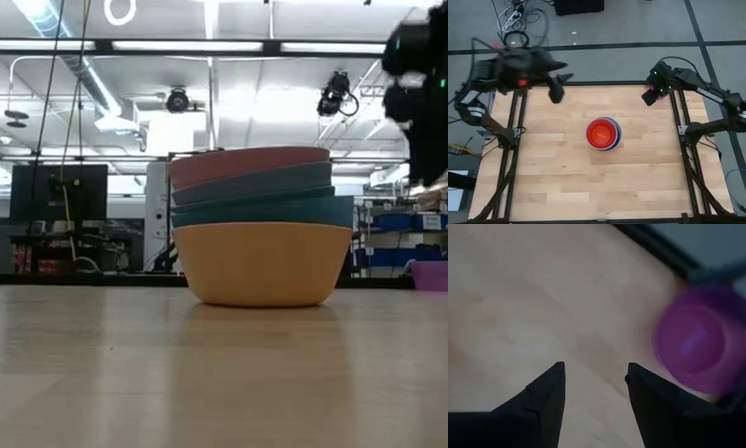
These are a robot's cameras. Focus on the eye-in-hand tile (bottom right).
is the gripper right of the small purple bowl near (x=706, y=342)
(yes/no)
No
